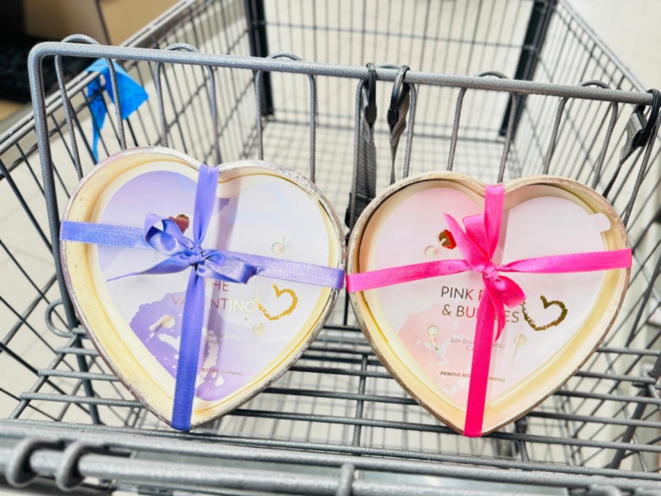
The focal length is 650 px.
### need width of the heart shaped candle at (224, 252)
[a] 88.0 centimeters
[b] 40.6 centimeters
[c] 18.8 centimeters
c

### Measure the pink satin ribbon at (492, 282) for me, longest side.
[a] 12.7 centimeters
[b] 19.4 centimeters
b

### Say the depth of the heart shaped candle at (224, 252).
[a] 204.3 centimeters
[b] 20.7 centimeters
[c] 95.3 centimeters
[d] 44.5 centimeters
d

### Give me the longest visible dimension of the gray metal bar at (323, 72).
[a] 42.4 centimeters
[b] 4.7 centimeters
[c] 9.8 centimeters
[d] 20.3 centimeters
a

